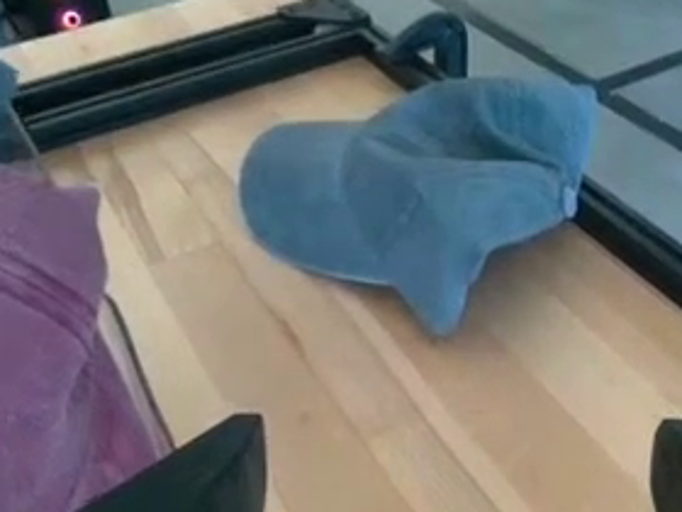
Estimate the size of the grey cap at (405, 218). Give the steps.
Actual size ≈ 18.9 cm
Edges: (275, 254), (583, 169)
Apparent size = √((583 − 275)² + (254 − 169)²) = 320 px
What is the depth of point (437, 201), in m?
0.387
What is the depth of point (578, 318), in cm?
43.2
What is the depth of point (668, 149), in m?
2.030
